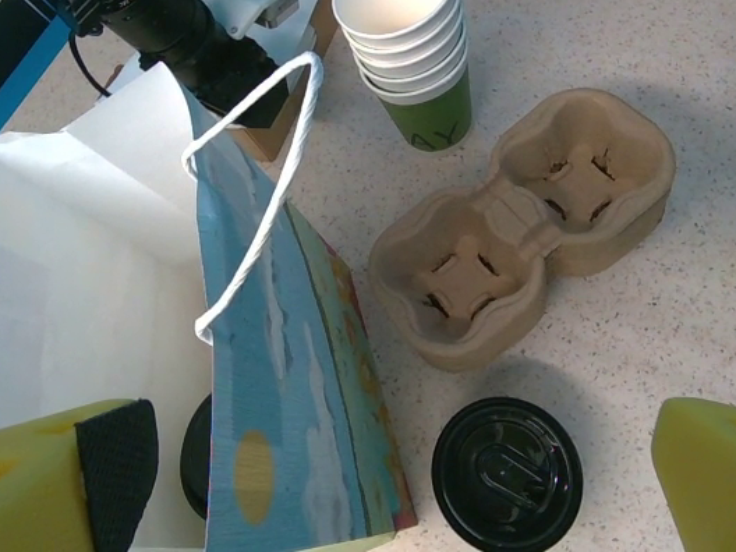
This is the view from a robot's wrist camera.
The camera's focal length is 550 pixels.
Suppose the round black lid gets nudged to the right in the picture; would it end up more centred? yes
If the gripper swept sideways toward the round black lid, which of its sides, left or right, would the gripper reach first, as seen from the camera? right
